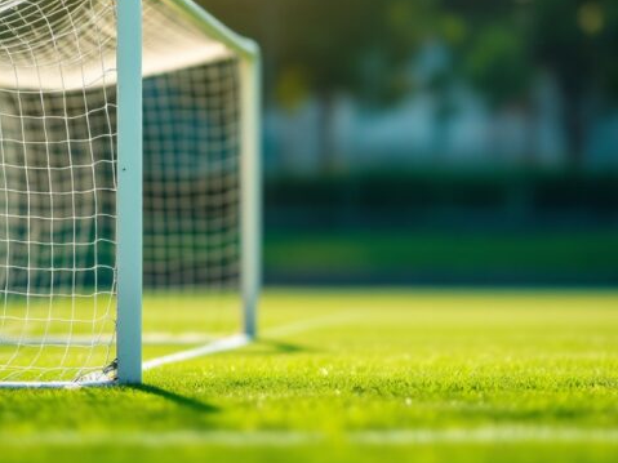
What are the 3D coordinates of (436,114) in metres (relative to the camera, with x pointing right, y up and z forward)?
(4.91, 4.51, 39.43)

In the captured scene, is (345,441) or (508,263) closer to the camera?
(345,441)

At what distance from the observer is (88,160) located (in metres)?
18.3

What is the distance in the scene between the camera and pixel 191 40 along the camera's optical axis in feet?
27.9

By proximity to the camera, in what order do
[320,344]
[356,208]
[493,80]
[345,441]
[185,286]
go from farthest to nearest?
[493,80] → [356,208] → [185,286] → [320,344] → [345,441]

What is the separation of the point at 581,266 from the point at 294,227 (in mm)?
8293

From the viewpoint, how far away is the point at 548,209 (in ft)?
94.2

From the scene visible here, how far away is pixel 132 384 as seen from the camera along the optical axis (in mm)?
5152

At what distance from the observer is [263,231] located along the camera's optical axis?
2819 cm

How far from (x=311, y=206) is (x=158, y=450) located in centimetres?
2609

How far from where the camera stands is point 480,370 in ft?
18.4

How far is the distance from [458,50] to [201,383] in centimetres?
3315

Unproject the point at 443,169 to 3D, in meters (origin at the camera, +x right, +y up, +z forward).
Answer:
(3.89, 1.80, 29.79)

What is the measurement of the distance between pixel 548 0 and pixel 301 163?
412 inches

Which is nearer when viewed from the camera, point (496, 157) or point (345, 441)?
point (345, 441)

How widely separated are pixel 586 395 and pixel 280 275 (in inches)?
769

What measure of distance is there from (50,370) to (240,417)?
249 cm

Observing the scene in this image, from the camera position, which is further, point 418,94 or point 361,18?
point 418,94

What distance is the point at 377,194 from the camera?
29.4 m

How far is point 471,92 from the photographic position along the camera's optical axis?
37461 millimetres

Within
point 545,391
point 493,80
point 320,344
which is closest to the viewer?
point 545,391

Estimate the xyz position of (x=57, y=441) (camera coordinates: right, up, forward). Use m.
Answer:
(-0.84, -0.70, 3.46)

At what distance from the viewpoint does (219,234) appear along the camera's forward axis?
23593mm
